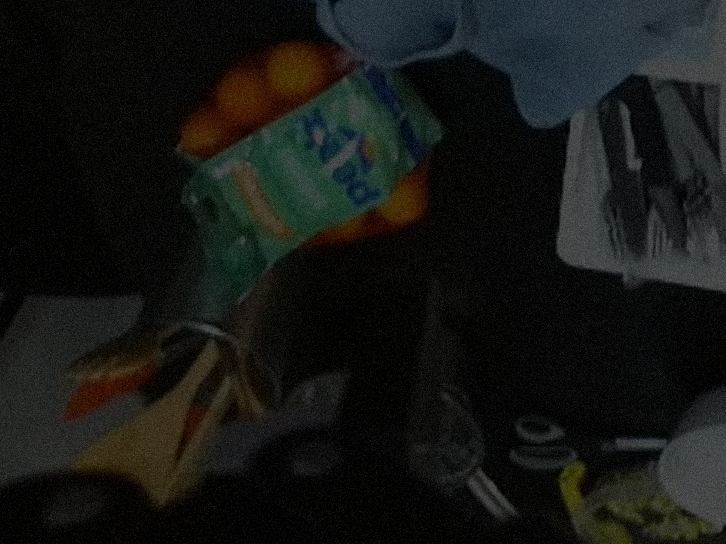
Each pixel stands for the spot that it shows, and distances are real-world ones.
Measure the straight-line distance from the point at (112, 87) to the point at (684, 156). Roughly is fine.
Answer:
Around 0.4 m
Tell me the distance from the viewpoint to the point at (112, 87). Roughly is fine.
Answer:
Around 1.1 m
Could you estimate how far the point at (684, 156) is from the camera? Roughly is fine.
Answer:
Around 1.0 m
